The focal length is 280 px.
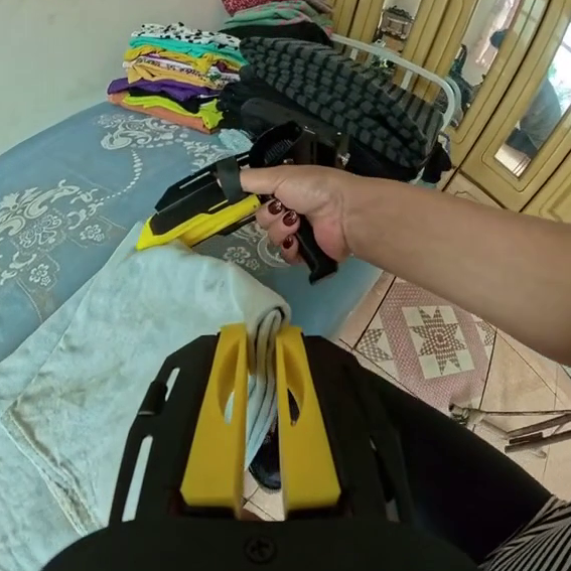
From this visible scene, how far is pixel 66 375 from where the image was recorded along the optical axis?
1.151 ft

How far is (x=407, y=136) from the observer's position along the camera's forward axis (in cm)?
57.5

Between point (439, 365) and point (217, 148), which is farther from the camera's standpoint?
point (439, 365)

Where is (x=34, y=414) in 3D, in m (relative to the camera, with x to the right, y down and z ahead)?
(-0.389, 0.183, 0.297)

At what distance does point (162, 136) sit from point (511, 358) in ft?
7.61

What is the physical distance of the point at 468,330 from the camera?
1.60m

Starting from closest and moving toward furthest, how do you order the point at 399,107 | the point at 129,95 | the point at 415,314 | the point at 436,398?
the point at 399,107 < the point at 129,95 < the point at 436,398 < the point at 415,314

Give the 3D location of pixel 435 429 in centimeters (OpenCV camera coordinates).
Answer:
(21.9, 19.5, 33.7)

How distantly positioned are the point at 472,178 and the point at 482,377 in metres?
1.33

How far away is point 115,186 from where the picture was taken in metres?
0.66

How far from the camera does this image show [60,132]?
81.3 centimetres

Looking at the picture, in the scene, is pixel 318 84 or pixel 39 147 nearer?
pixel 318 84

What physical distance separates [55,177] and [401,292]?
1732mm

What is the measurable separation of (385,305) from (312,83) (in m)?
1.22

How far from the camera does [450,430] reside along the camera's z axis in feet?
1.11

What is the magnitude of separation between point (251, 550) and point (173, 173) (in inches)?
32.75

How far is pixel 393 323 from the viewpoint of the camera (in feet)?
4.85

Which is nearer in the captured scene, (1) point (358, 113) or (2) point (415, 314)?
(1) point (358, 113)

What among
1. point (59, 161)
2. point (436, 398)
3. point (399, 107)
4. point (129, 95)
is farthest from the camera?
point (436, 398)

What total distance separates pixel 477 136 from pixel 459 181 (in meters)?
0.36

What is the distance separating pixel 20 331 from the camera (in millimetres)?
394

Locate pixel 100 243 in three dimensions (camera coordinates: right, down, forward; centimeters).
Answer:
(-40.5, -10.8, 54.6)

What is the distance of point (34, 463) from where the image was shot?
0.830 ft
